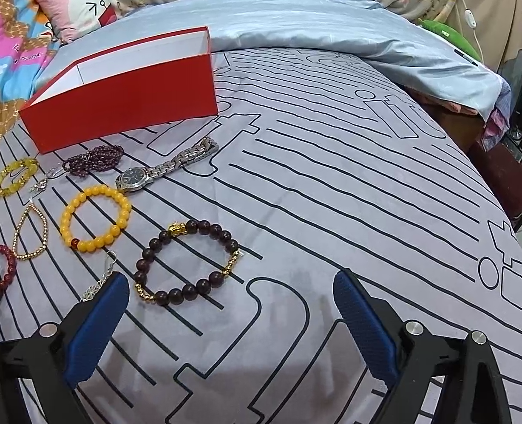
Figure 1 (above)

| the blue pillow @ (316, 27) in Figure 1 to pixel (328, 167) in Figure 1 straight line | 0.410 m |
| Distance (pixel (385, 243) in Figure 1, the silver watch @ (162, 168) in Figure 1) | 0.174 m |
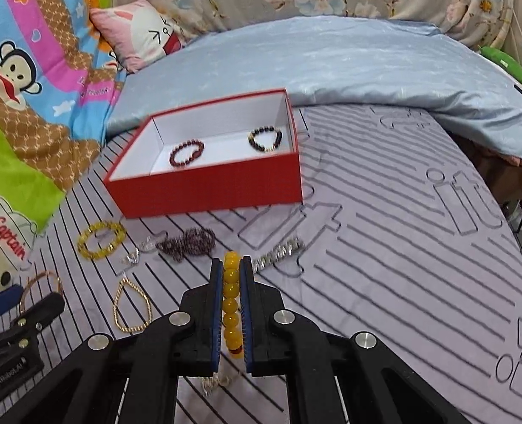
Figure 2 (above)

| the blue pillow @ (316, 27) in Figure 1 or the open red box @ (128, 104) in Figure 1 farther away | the blue pillow |
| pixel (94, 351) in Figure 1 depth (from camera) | 0.069 m |
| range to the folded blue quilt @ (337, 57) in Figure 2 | 0.555 m |
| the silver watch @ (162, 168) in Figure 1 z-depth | 0.199 m |
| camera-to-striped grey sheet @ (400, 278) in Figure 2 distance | 0.205 m |
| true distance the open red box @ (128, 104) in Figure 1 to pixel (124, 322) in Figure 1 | 0.201 m |
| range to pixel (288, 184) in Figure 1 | 0.188 m |
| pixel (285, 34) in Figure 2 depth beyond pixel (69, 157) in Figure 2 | 0.357 m |
